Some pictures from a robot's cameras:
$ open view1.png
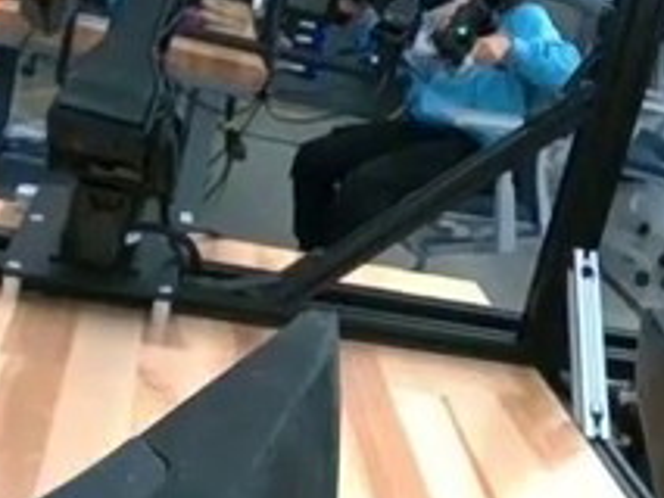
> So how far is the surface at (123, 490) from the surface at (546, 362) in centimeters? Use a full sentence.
Measured point to point, the surface at (123, 490) and the surface at (546, 362) are 79.2cm apart.
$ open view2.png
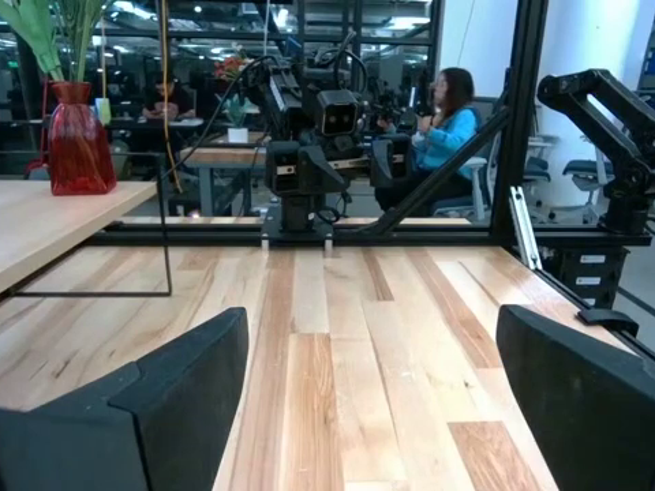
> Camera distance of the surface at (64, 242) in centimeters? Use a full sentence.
The estimated depth of the surface at (64, 242) from the camera is 33.2cm.
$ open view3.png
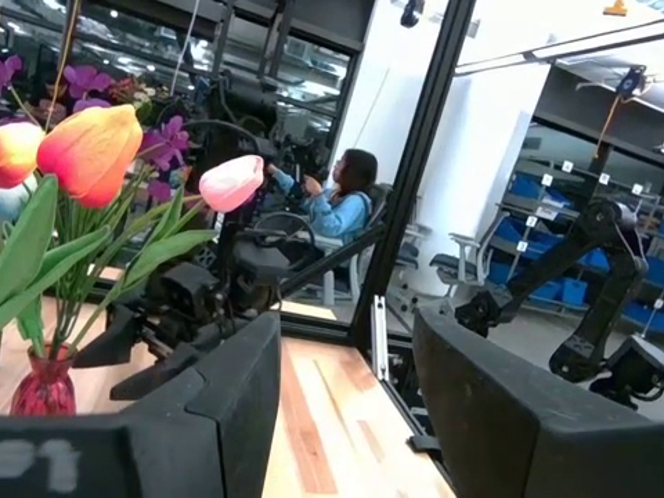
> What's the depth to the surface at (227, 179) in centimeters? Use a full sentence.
From the lens, the surface at (227, 179) is about 31.5cm away.
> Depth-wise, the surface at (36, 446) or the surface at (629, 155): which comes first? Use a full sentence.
Between the surface at (36, 446) and the surface at (629, 155), the one closer to the camera is the surface at (36, 446).
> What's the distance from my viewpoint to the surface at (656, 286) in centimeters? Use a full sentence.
The estimated depth of the surface at (656, 286) from the camera is 509.0cm.
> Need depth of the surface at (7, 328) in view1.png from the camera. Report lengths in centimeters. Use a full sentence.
The surface at (7, 328) in view1.png is at a depth of 69.9cm.
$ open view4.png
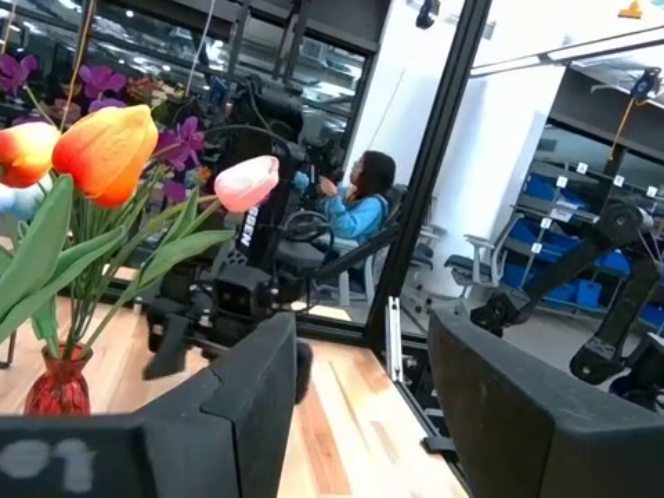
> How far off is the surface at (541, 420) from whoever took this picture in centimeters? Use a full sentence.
In camera coordinates, the surface at (541, 420) has a depth of 6.1cm.
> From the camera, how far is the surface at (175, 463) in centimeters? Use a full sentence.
The surface at (175, 463) appears at a camera distance of 3.9cm.
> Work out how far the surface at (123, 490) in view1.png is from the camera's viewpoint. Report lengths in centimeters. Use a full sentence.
The surface at (123, 490) in view1.png is at a depth of 6.9cm.
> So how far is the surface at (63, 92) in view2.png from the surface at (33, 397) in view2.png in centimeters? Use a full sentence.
The surface at (63, 92) in view2.png and the surface at (33, 397) in view2.png are 29.1cm apart.
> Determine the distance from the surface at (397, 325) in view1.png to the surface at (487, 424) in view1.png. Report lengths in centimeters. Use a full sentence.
Measured point to point, the surface at (397, 325) in view1.png and the surface at (487, 424) in view1.png are 13.1cm apart.
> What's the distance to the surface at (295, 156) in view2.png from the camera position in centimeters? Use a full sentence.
The range from the camera to the surface at (295, 156) in view2.png is 55.9cm.
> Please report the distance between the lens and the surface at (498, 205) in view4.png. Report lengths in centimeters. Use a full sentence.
Measured from the camera, the surface at (498, 205) in view4.png is 441.8cm away.
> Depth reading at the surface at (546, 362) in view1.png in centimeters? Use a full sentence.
The image puts the surface at (546, 362) in view1.png at a depth of 83.4cm.
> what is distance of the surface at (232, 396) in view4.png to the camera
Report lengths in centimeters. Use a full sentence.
The surface at (232, 396) in view4.png is at a depth of 6.4cm.
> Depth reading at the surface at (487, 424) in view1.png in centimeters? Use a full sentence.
The distance between the lens and the surface at (487, 424) in view1.png is 72.4cm.
